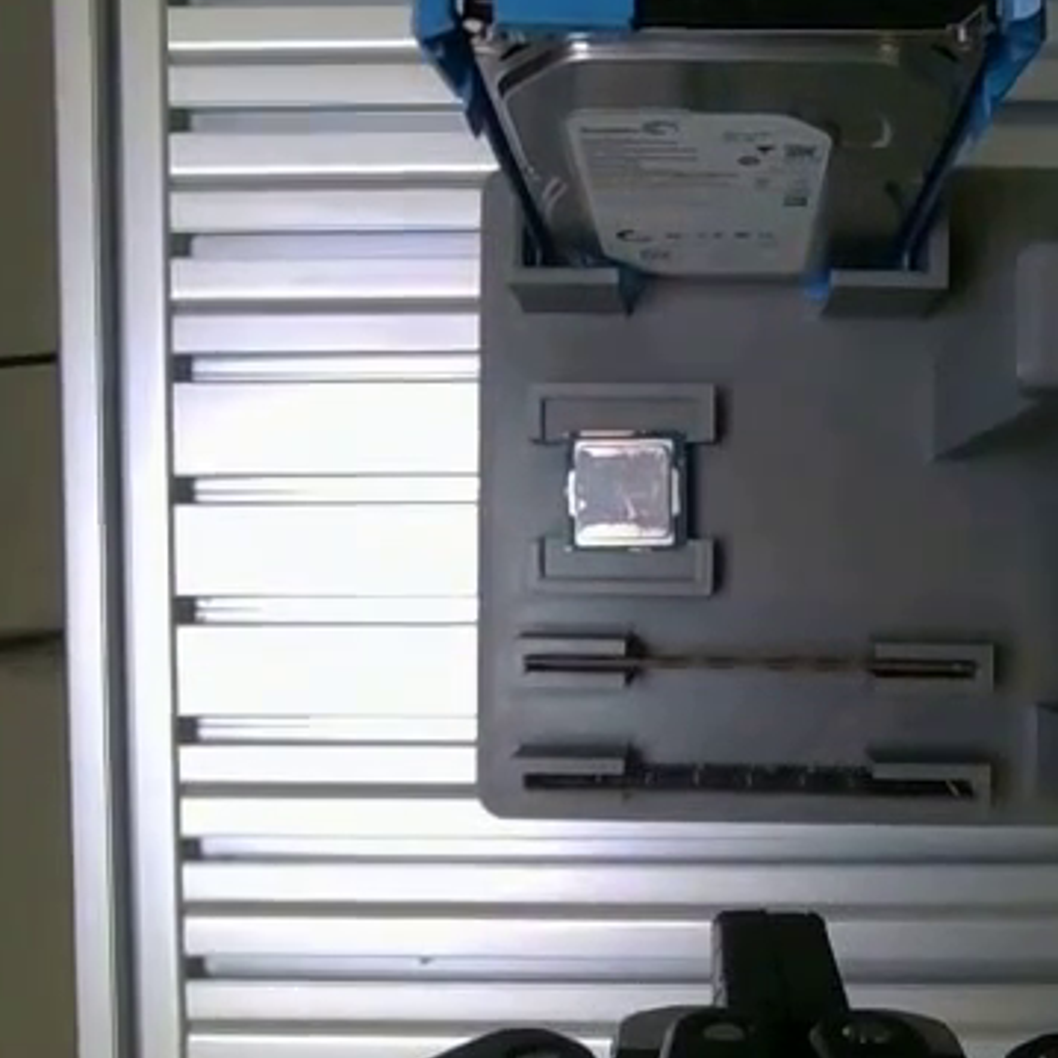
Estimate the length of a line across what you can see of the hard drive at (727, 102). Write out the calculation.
Actual size ≈ 11.0 cm
Edges: (465, 98), (995, 107)
Size in the image = √((995 - 465)² + (107 - 98)²) = 530 px
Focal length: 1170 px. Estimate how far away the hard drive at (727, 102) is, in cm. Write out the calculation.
Depth = focal length · actual size / size in the image = 1170 · 11.0 / 530 = 24.3 cm
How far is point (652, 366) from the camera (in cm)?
36.3
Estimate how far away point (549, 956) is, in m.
0.382
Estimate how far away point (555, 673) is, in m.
0.348
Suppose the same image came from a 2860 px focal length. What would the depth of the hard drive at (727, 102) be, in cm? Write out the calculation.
Depth = focal length · actual size / size in the image = 2860 · 11.0 / 530 = 59.4 cm
